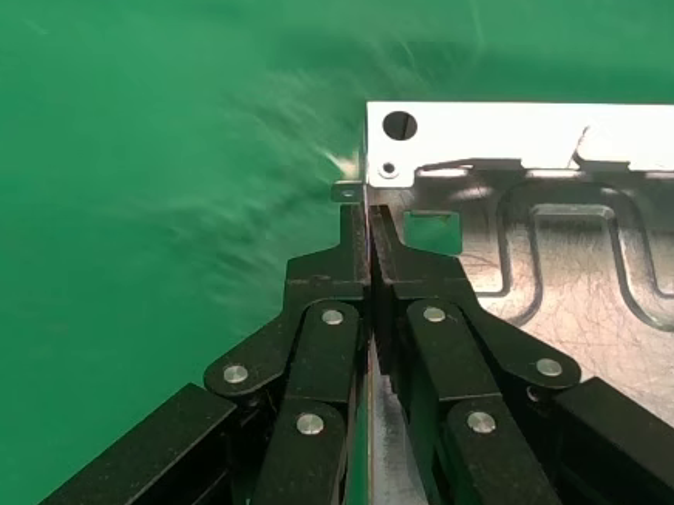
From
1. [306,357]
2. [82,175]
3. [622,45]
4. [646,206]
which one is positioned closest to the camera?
[306,357]

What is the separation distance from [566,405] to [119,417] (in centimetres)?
14.3

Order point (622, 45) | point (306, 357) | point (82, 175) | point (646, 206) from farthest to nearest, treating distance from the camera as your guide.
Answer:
point (622, 45) → point (82, 175) → point (646, 206) → point (306, 357)

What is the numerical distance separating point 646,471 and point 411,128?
0.341 ft

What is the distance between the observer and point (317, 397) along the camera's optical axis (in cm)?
9.7

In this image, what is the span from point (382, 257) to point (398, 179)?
0.108 ft

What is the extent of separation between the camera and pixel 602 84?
0.814 feet

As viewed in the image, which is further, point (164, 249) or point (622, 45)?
point (622, 45)

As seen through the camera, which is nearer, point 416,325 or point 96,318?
point 416,325

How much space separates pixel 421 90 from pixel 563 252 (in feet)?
0.295

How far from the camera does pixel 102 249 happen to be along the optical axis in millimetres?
203

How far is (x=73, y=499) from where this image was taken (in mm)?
81

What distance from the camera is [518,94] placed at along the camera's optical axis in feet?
0.788

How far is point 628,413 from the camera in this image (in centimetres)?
9.3

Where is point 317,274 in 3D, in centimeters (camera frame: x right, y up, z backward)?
(-0.4, -0.4, -13.4)

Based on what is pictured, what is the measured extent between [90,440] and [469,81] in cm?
17.0

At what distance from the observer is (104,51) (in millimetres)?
211

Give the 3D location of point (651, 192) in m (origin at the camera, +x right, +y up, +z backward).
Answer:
(0.078, 0.015, -0.168)

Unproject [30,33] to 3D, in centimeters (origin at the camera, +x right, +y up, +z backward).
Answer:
(-9.6, 6.9, -20.7)

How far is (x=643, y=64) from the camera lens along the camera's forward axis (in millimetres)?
253

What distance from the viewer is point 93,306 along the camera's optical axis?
20.1 cm

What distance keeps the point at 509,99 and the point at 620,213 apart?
83 mm

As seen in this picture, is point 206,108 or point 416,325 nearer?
point 416,325
